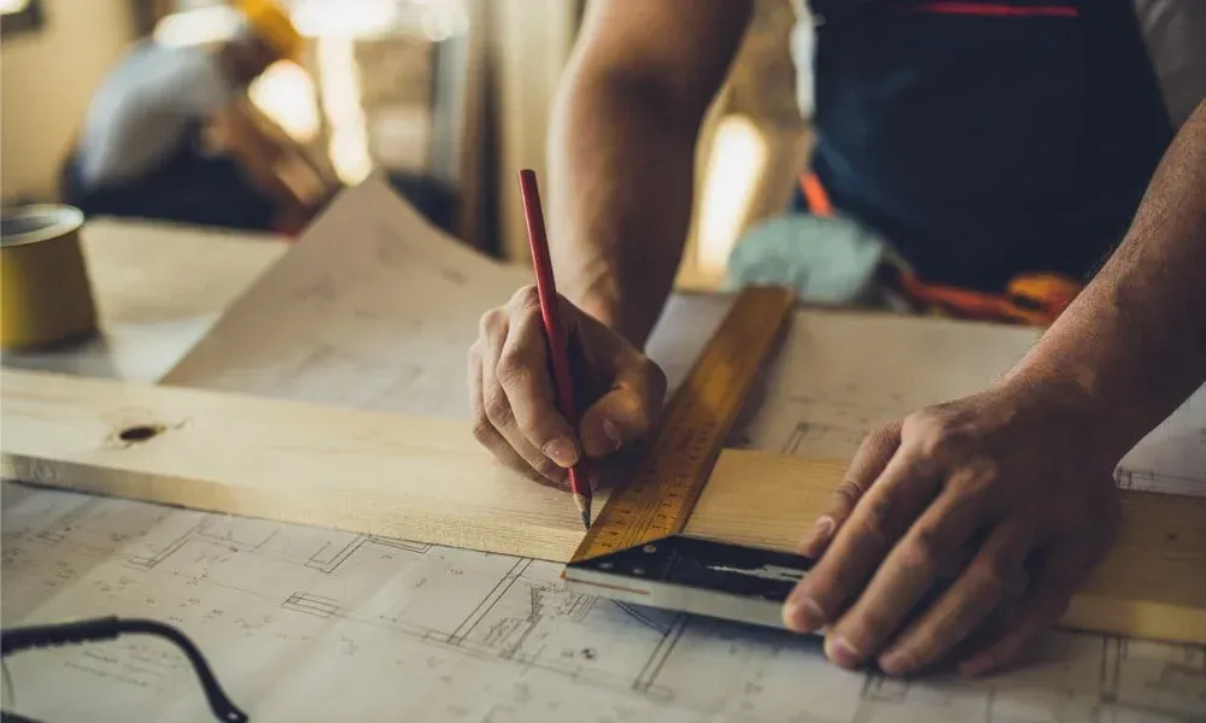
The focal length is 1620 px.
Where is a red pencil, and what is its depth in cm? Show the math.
Location: (554, 330)
Endpoints: (525, 169), (587, 528)
Span in pixels = √((587 - 525)² + (528 - 169)²) = 364 px
Physical span ≈ 16.9 cm
Depth = focal length · physical span / span in pixels = 1620 · 16.9 / 364 = 75.2 cm
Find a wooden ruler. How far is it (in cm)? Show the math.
Location: (691, 429)
Endpoints: (587, 559), (780, 289)
Span in pixels = √((780 - 587)² + (559 - 289)²) = 332 px
Physical span ≈ 16.6 cm
Depth = focal length · physical span / span in pixels = 1620 · 16.6 / 332 = 81.0 cm
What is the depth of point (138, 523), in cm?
78.5
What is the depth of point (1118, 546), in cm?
70.7
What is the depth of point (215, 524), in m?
0.78
